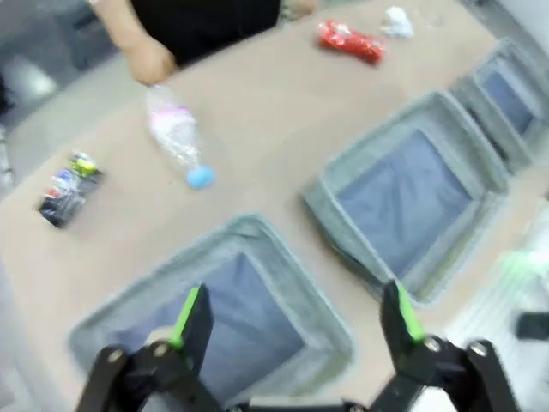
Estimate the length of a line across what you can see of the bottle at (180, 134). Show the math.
Physical size ≈ 5.5 cm
Edge pixels: (162, 147), (196, 125)
Size in the image = √((196 − 162)² + (147 − 125)²) = 40 px
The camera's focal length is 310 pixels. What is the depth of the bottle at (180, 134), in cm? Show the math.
Depth = focal length × physical size ÷ size in the image = 310 × 5.5 ÷ 40 = 42.6 cm
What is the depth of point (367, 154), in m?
0.449
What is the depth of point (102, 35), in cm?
142.9
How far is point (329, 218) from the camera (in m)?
0.368
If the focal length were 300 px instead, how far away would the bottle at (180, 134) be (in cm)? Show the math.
Depth = focal length × physical size ÷ size in the image = 300 × 5.5 ÷ 40 = 41.2 cm
